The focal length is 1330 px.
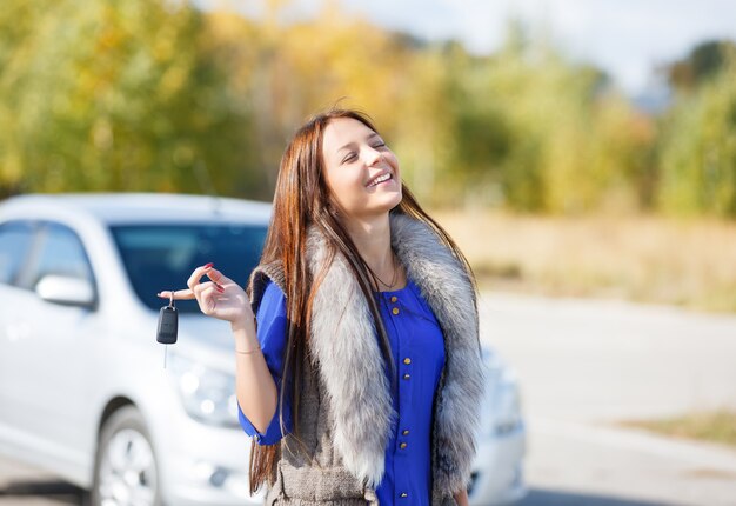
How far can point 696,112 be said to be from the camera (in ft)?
117

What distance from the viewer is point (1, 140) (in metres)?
30.7

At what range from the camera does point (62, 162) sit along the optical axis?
84.7ft

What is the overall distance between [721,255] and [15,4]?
2302 cm

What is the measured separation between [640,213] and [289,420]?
31650 mm

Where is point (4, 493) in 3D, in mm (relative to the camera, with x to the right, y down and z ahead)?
(-2018, 1333, 7379)

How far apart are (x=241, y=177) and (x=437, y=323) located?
53.0 meters

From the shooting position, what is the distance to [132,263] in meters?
6.75

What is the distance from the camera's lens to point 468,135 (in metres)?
54.4

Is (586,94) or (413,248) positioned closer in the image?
(413,248)

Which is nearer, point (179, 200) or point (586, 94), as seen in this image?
point (179, 200)

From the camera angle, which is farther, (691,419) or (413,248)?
(691,419)

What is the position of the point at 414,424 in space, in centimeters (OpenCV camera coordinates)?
(11, 40, 309)

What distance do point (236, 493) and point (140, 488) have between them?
0.56 metres

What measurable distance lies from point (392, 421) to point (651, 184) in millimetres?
49524

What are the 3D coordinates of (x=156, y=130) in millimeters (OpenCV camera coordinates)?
(-4076, -2373, 25703)

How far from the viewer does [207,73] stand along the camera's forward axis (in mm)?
32781

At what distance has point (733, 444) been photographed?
30.8ft

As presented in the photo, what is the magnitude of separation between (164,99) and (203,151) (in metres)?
3.31

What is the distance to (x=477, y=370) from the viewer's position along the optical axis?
3.21m

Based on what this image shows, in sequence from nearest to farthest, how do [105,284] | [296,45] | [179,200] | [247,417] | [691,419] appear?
1. [247,417]
2. [105,284]
3. [179,200]
4. [691,419]
5. [296,45]

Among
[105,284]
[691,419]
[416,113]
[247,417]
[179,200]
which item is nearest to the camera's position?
[247,417]

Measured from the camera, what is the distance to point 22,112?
28.3 m
